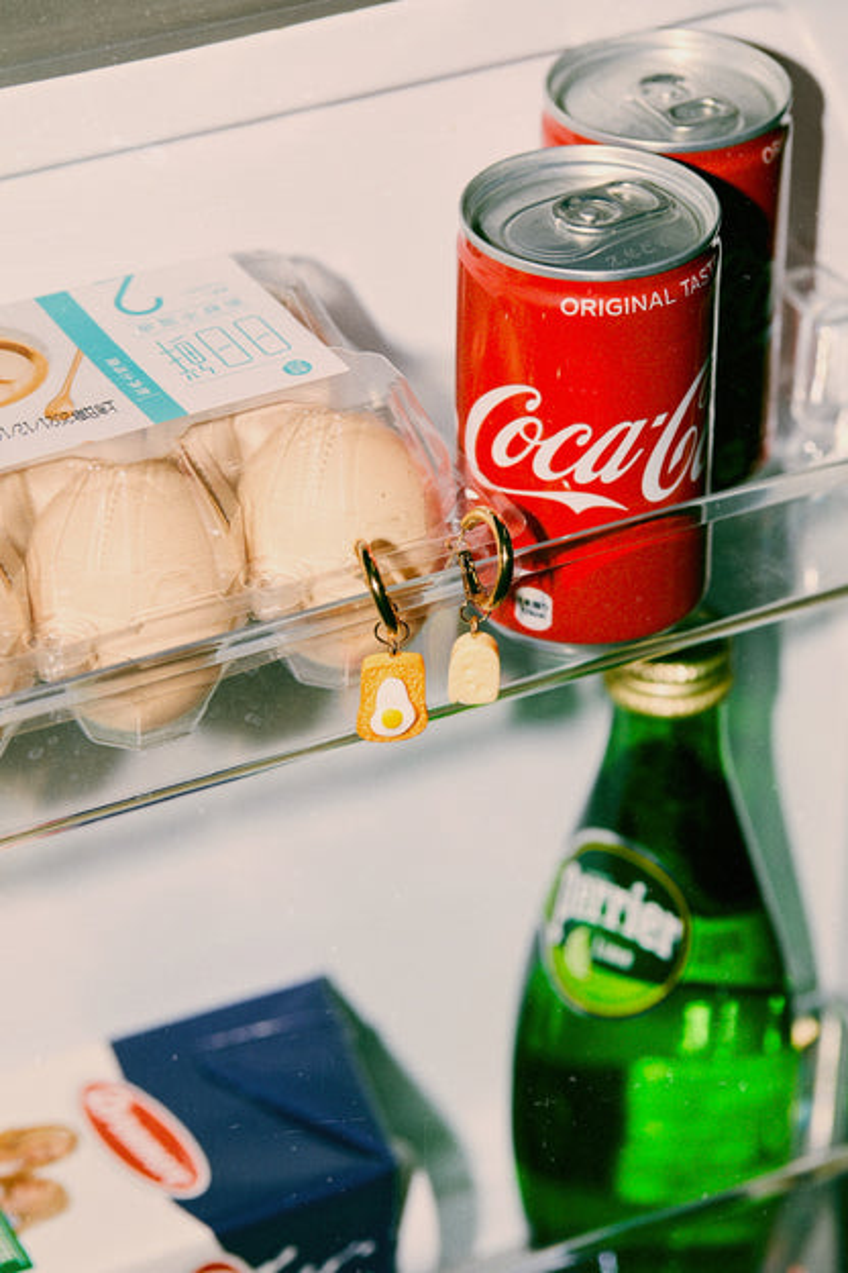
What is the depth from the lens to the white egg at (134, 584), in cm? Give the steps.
Edges: (136, 462), (134, 742)
True span across the view ≈ 5.5 cm
Span in pixels = √((136 - 134)² + (742 - 462)²) = 280 px
Focal length ≈ 2980 px
Distance from the camera = focal length × true span / span in pixels = 2980 × 5.5 / 280 = 58.5 cm
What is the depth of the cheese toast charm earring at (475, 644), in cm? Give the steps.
Edges: (489, 507), (474, 706)
True span across the view ≈ 4.0 cm
Span in pixels = √((489 - 474)² + (706 - 507)²) = 200 px
Distance from the camera = focal length × true span / span in pixels = 2980 × 4.0 / 200 = 59.6 cm
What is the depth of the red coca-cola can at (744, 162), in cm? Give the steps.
Edges: (741, 40), (712, 489)
True span across the view ≈ 9.9 cm
Span in pixels = √((741 - 712)² + (489 - 40)²) = 450 px
Distance from the camera = focal length × true span / span in pixels = 2980 × 9.9 / 450 = 65.6 cm
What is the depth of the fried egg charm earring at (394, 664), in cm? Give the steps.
Edges: (369, 545), (369, 742)
True span across the view ≈ 3.9 cm
Span in pixels = 742 - 545 = 197 px
Distance from the camera = focal length × true span / span in pixels = 2980 × 3.9 / 197 = 59.0 cm
